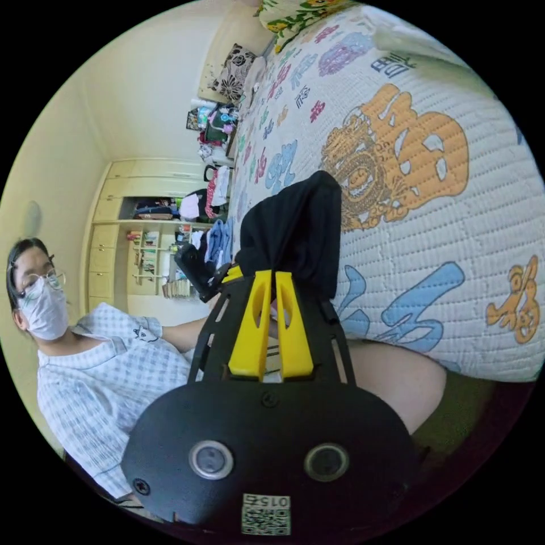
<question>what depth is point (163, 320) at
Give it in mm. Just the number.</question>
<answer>2504</answer>
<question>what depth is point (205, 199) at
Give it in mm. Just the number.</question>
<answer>1809</answer>
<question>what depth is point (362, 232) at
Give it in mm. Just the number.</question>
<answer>132</answer>
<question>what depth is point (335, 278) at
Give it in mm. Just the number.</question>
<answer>160</answer>
